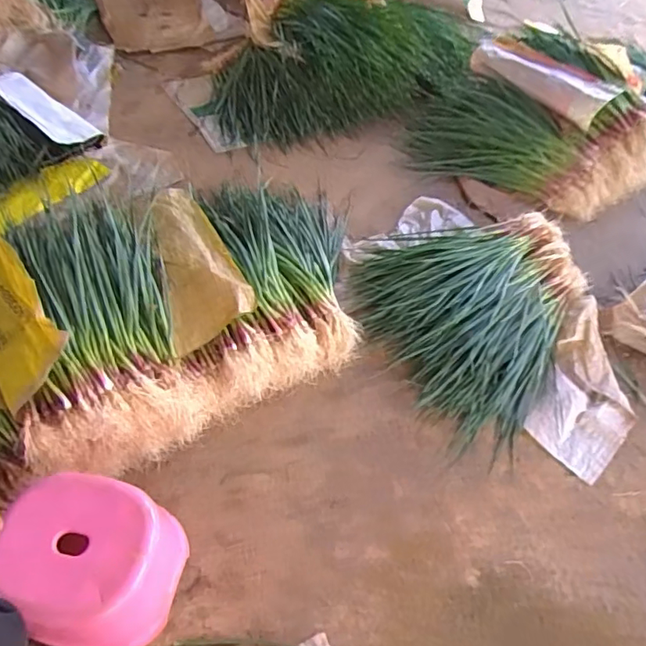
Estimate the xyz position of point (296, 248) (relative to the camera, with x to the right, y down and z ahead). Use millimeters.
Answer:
(-81, -231, 1674)

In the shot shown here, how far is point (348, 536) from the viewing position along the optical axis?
3.983 ft

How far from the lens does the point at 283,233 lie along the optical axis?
5.596 ft

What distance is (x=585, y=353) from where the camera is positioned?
1492 mm

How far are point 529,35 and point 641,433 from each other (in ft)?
5.371

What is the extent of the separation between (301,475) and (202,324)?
44.8 centimetres

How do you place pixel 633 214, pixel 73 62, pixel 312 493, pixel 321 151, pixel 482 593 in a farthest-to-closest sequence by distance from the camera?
pixel 73 62
pixel 321 151
pixel 633 214
pixel 312 493
pixel 482 593

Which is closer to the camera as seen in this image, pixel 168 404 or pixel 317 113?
pixel 168 404

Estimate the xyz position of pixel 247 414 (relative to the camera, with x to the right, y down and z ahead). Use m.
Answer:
(-0.192, 0.234, 1.375)

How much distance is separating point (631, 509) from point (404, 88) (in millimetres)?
1834

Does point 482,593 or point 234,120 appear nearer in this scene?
point 482,593

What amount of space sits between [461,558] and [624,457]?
1.687 feet

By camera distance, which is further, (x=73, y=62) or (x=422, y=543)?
(x=73, y=62)

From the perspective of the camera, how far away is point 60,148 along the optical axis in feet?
6.503

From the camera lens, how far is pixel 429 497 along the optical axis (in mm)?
1265

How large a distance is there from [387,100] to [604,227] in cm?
97.8

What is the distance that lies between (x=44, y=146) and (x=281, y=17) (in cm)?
126.1

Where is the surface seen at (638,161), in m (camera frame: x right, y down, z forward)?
(1.100, -0.563, 1.885)

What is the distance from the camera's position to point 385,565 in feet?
3.799

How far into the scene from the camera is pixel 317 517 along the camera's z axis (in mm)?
1236

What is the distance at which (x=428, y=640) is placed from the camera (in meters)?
1.076

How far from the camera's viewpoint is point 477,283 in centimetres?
150.1

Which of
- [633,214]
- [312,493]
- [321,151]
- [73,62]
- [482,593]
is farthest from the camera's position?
[73,62]
